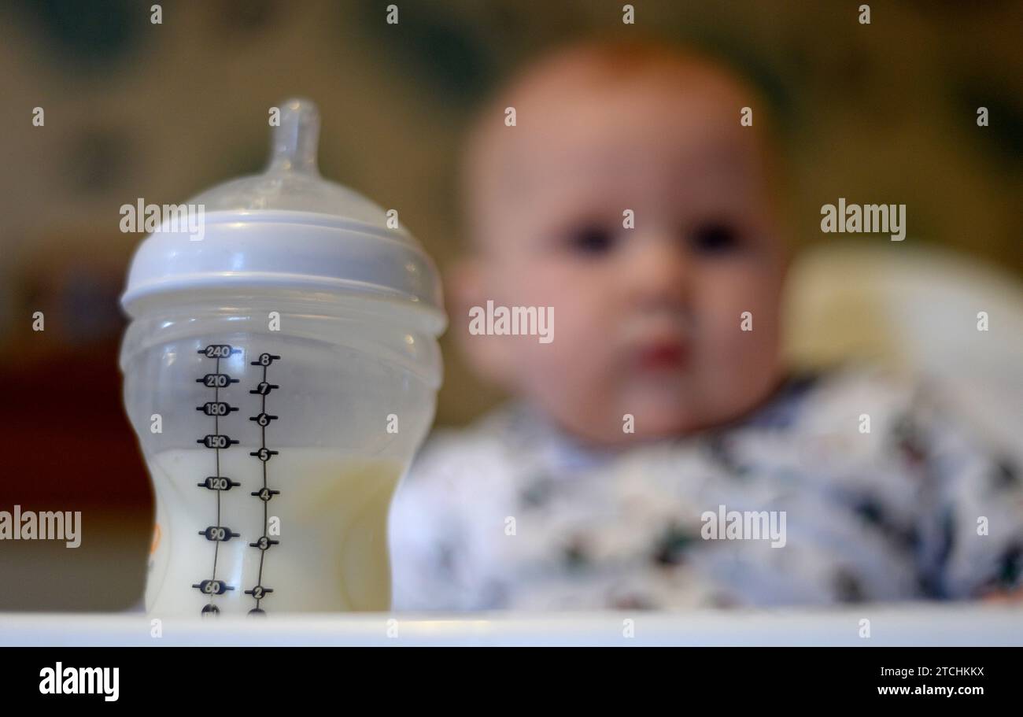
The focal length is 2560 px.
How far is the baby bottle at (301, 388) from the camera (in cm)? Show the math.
Endpoints: (288, 99), (288, 613)
True span ≈ 11.0 cm
Span in pixels = 613 − 99 = 514 px
Distance from the camera = focal length × true span ÷ span in pixels = 2560 × 11.0 ÷ 514 = 54.8 cm
